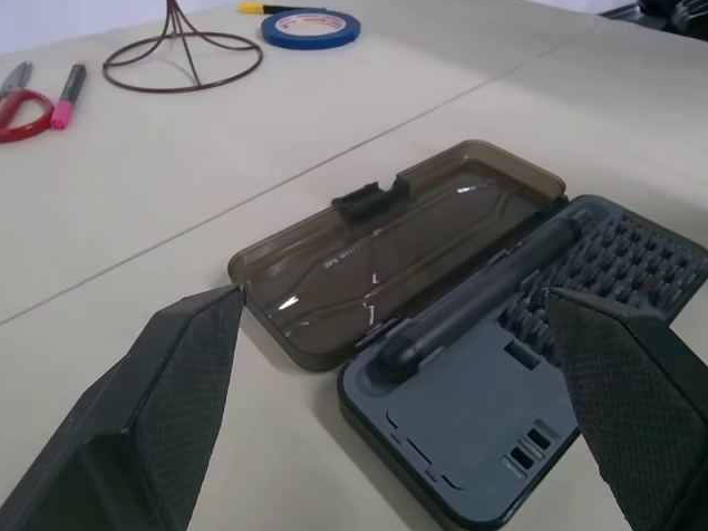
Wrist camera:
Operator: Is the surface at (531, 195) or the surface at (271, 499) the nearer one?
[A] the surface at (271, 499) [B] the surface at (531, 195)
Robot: [A]
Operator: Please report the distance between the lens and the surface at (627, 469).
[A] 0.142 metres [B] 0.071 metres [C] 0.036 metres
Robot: [B]
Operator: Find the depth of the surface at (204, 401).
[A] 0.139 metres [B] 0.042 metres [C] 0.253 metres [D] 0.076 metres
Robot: [D]
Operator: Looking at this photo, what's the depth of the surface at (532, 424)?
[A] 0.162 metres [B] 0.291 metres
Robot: [A]
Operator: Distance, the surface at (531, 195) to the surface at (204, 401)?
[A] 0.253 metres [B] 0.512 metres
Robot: [A]
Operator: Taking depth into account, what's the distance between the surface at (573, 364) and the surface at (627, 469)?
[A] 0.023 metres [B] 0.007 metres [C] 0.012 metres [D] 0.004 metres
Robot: [A]
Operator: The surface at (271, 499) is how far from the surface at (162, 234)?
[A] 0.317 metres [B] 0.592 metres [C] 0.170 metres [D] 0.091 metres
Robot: [C]
